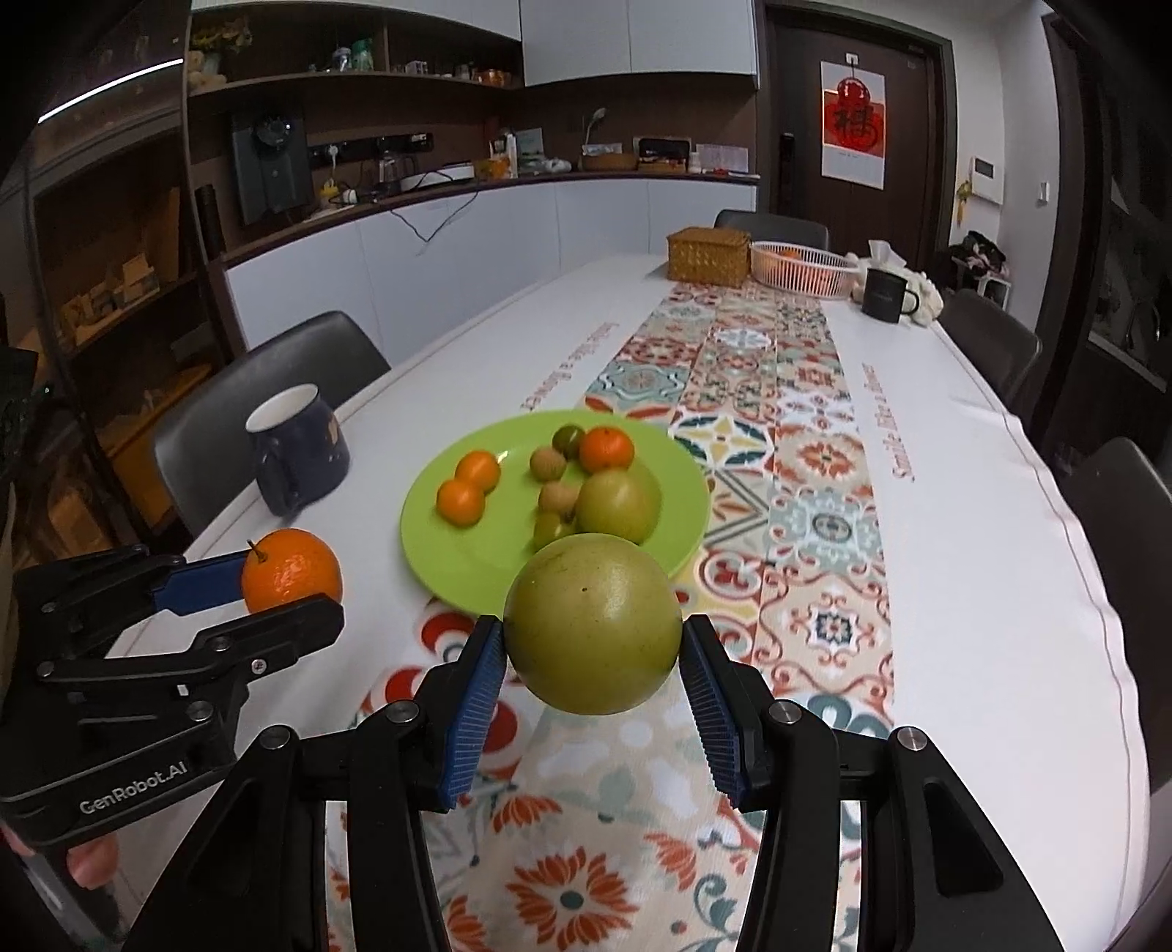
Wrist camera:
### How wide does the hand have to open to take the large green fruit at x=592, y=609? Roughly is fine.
43 mm.

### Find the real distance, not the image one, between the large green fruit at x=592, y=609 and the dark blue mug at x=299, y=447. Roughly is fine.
338 mm.

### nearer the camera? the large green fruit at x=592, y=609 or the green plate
The large green fruit.

